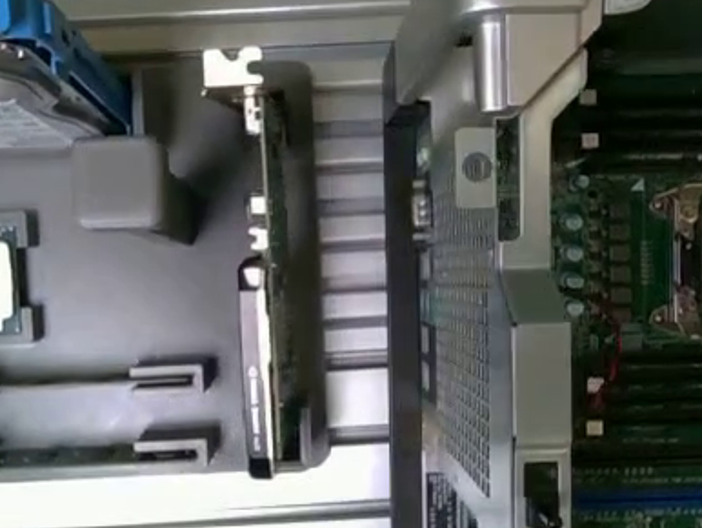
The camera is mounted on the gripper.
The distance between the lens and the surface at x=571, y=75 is 223 millimetres.
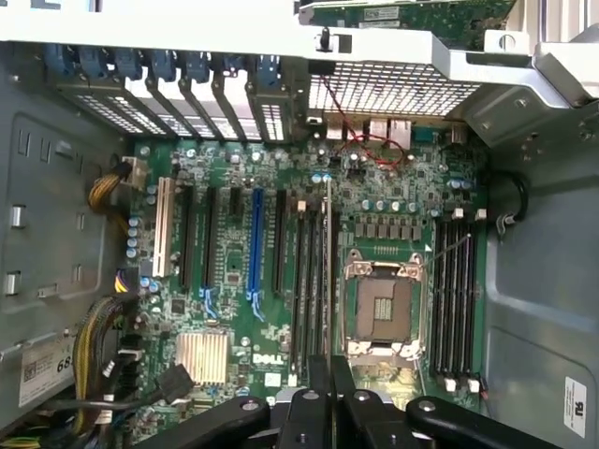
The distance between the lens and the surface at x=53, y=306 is 244 millimetres.
